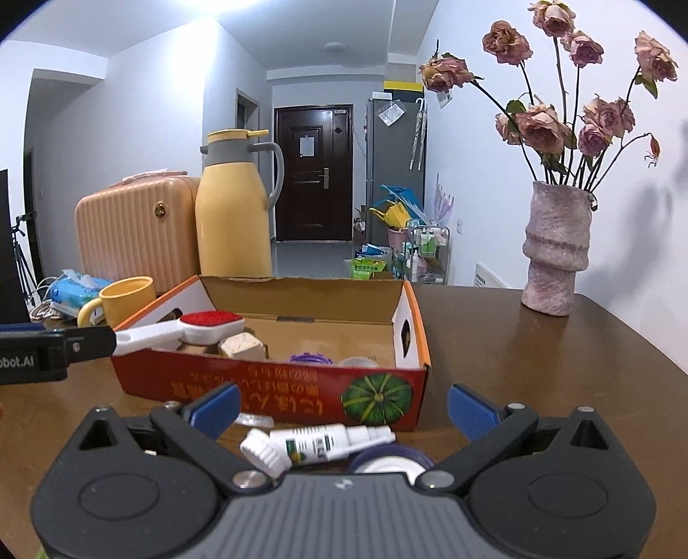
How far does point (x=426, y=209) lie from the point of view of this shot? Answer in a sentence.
The distance between the lens and point (x=426, y=209) is 108.4 in.
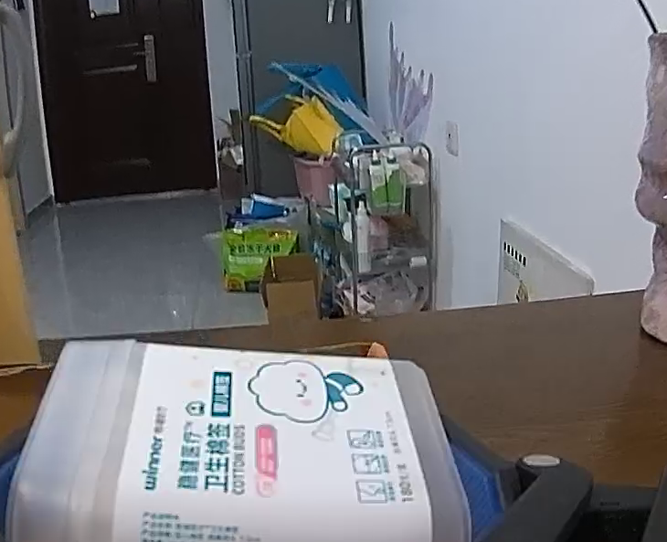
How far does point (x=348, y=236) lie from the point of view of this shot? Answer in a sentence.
The distance between the lens and point (x=348, y=236) is 86.6 in.
